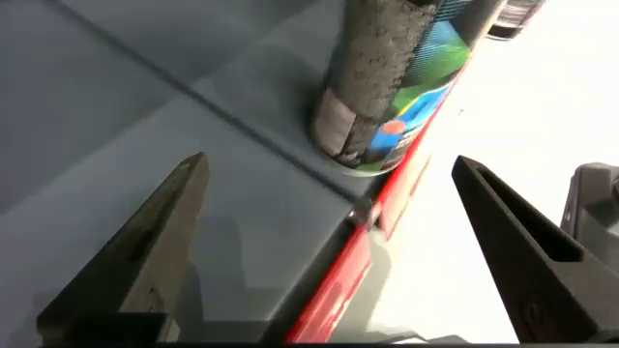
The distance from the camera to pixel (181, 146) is 19.6 centimeters.
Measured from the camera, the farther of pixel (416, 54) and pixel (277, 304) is pixel (277, 304).
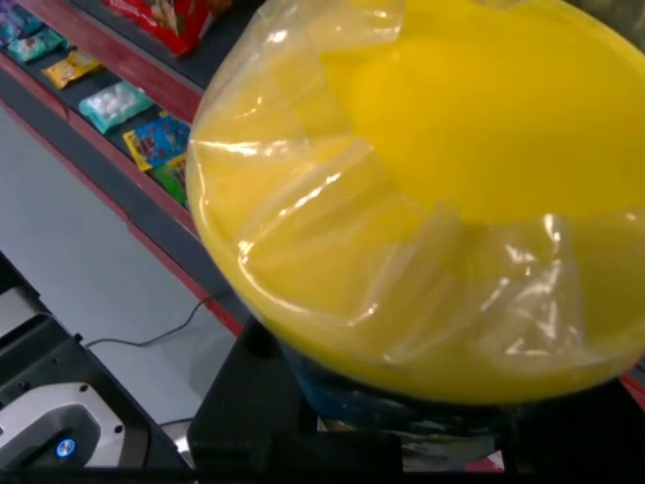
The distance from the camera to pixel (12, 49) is 127.1 centimeters.
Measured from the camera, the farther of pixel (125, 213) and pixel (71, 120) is pixel (125, 213).
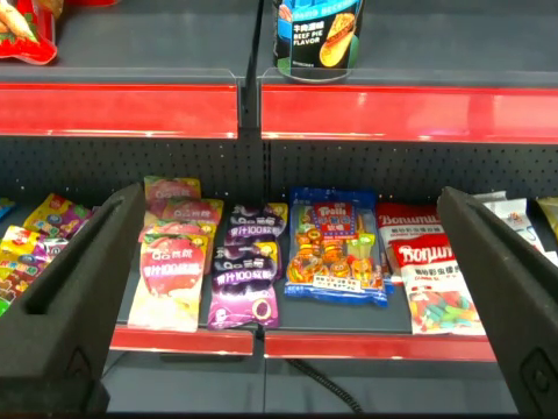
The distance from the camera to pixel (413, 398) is 90.0 centimeters.
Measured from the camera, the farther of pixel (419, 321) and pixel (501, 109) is pixel (419, 321).
